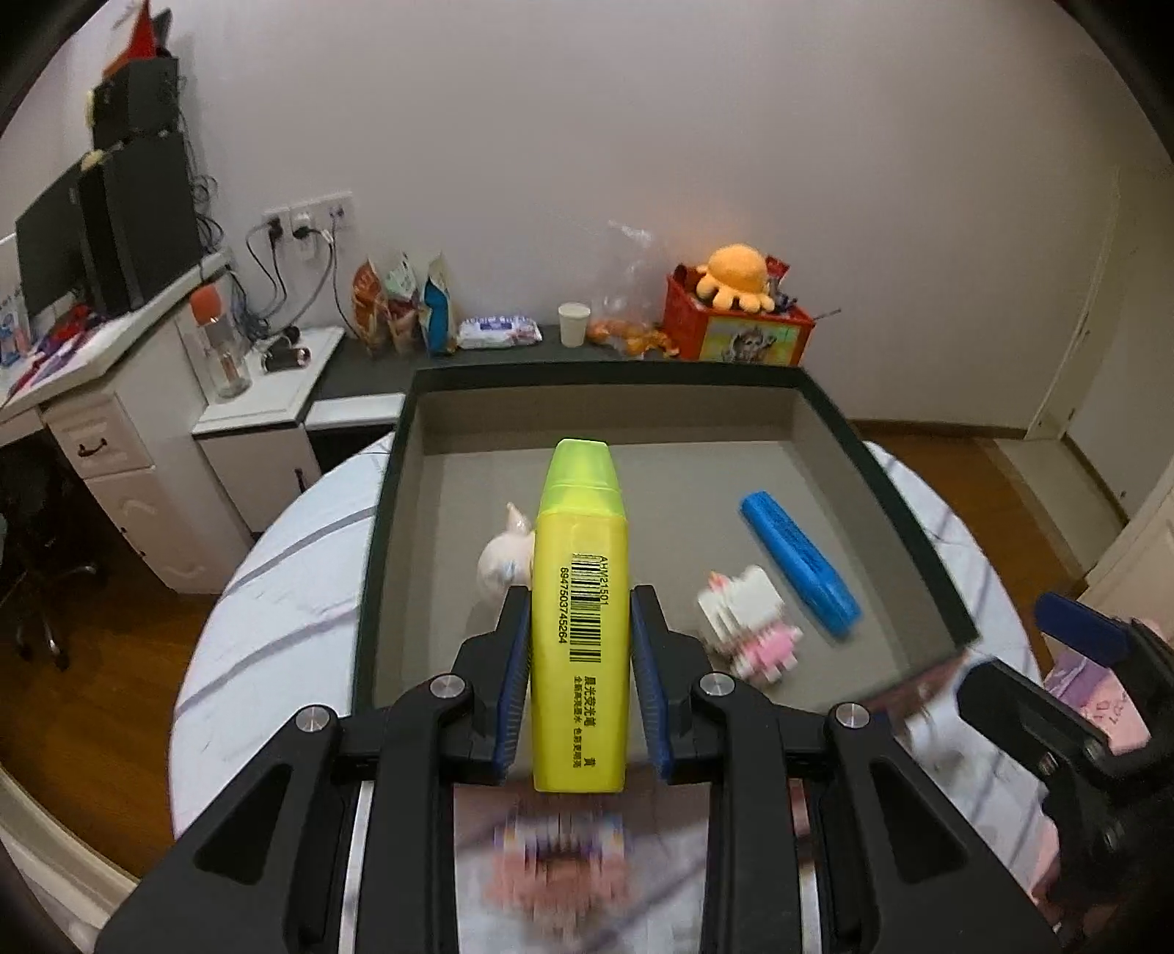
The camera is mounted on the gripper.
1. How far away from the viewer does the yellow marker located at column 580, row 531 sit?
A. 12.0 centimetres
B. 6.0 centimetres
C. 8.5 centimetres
A
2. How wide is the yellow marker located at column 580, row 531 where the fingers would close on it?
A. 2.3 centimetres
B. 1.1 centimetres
A
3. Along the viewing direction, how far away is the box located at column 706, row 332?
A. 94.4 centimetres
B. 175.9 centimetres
A
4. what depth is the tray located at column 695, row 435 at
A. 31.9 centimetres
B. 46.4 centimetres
A
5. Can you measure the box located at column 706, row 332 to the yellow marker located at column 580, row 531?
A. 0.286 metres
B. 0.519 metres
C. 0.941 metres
C
